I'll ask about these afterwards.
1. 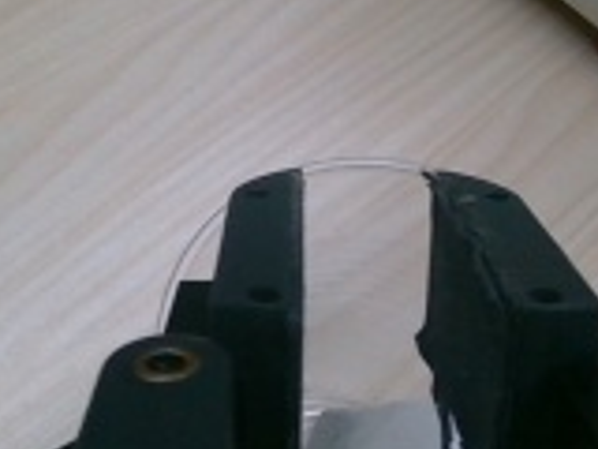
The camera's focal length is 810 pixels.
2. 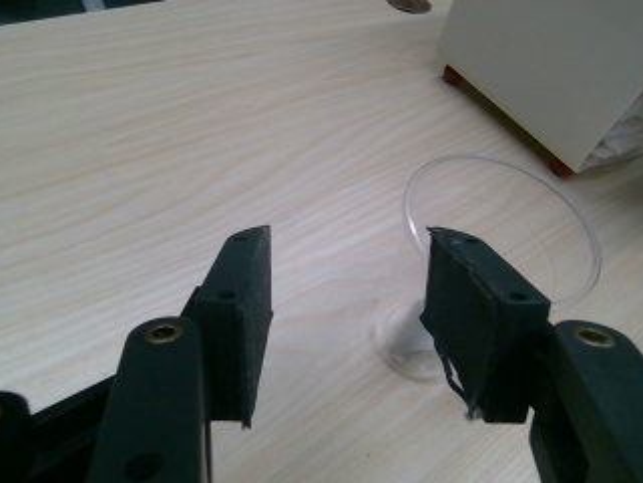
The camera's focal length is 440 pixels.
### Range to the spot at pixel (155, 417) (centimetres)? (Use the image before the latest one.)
Approximately 6.6 cm.

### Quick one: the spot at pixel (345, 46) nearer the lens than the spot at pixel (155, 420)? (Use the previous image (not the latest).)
No.

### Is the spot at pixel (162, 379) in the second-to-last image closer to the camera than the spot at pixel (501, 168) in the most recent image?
Yes.

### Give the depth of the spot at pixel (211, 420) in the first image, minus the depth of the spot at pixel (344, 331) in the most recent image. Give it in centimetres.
-15.7 cm.

